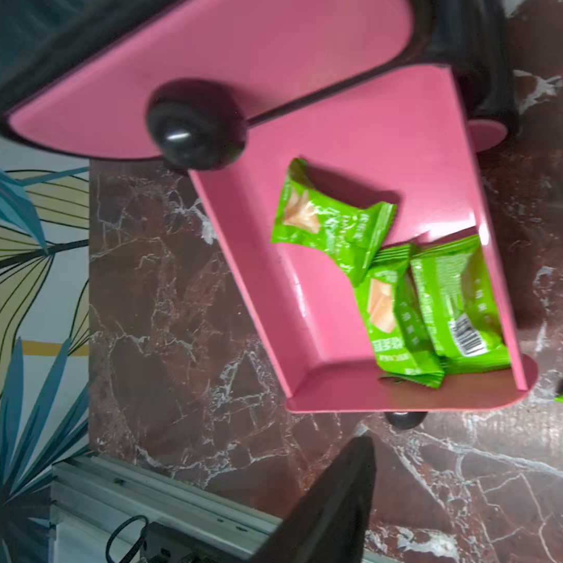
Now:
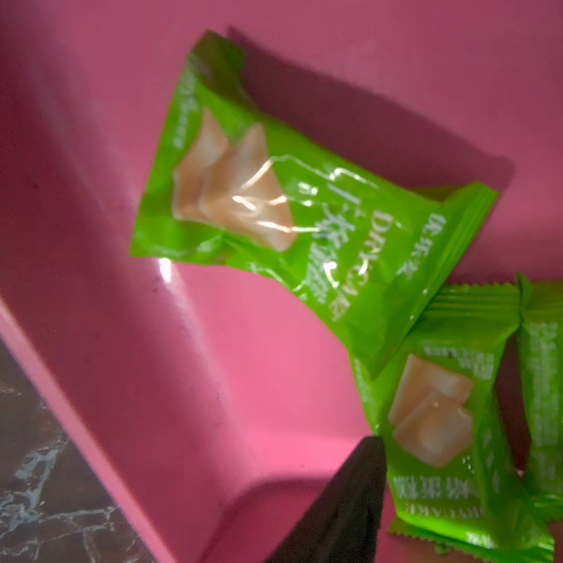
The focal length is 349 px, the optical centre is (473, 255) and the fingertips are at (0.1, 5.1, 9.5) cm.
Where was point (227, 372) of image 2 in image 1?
[307, 302]
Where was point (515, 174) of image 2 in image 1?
[405, 198]
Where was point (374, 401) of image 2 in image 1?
[361, 303]
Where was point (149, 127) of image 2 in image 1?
[276, 195]
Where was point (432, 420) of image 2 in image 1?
[383, 309]
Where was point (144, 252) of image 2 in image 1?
[275, 240]
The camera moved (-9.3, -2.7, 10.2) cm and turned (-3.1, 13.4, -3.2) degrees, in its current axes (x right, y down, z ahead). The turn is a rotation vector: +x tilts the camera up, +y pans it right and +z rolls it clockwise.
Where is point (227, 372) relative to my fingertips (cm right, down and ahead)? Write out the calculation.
Same point in image 1: (307, 302)
Lens distortion: small
Without the rotation = (307, 302) rotated by (3.1, -13.4, 3.2) degrees = (191, 275)
Disparity in y = 275 - 372 = -97 px
Pixels from centre = 275 - 255 = 20 px
Depth = (focal length · move down - pixels from centre · move ahead) / disparity = (349 · (-2.7) - 20 · 10.2) / (-97) = (-942.3 - 204) / (-97) = -1146.3 / (-97) = 11.8 cm
Right of the camera ≈ -8.3 cm
Down from the camera ≈ 3.7 cm
From the fingertips = (right, down, depth) - fingertips = (-8.3, 3.7, 11.8) - (0.1, 5.1, 9.5) = (-8.4, -1.4, 2.3) cm
Would the fingertips close on that exact spot? no
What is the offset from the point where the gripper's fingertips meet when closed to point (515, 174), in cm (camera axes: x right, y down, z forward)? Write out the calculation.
Same point in image 1: (405, 198)
Lens distortion: small
Without the rotation = (405, 198) rotated by (3.1, -13.4, 3.2) degrees = (317, 167)
Disparity in x = 317 - 515 = -198 px
Pixels from centre = 317 - 473 = -156 px
Depth = (focal length · move right - pixels from centre · move ahead) / disparity = (349 · (-9.3) - (-156) · 10.2) / (-198) = (-3245.7 - (-1591.2)) / (-198) = -1654.5 / (-198) = 8.4 cm
Right of the camera = (x - centre x) · depth / focal length = (515 - 473) · 8.4 / 349 = 1.0 cm
Down from the camera = (y - centre y) · depth / focal length = (174 - 255) · 8.4 / 349 = -1.9 cm
From the fingertips = (right, down, depth) - fingertips = (1.0, -1.9, 8.4) - (0.1, 5.1, 9.5) = (0.9, -7.0, -1.1) cm
Would the fingertips close on that exact spot? no
